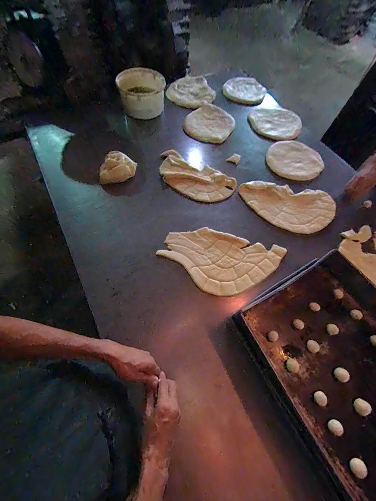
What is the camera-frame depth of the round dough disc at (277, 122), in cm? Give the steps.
Edge pixels: (248, 121), (301, 122)
Physical size across the view: about 27.4 cm
Size in the image = sqrt((301 - 248)^2 + (122 - 121)^2) = 53 px
Focal length: about 210 px
Depth = focal length * physical size / size in the image = 210 * 27.4 / 53 = 108.6 cm
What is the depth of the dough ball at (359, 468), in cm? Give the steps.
Edge pixels: (352, 458), (365, 478)
Physical size across the view: about 4.9 cm
Size in the image = sqrt((365 - 352)^2 + (478 - 458)^2) = 24 px
Depth = focal length * physical size / size in the image = 210 * 4.9 / 24 = 42.9 cm
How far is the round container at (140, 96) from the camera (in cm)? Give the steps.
Edge pixels: (140, 67), (140, 119)
Physical size across the view: about 25.8 cm
Size in the image = 119 - 67 = 52 px
Depth = focal length * physical size / size in the image = 210 * 25.8 / 52 = 104.2 cm
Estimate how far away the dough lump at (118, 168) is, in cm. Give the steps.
Edge pixels: (99, 168), (137, 168)
Physical size across the view: about 15.1 cm
Size in the image = 137 - 99 = 38 px
Depth = focal length * physical size / size in the image = 210 * 15.1 / 38 = 83.4 cm
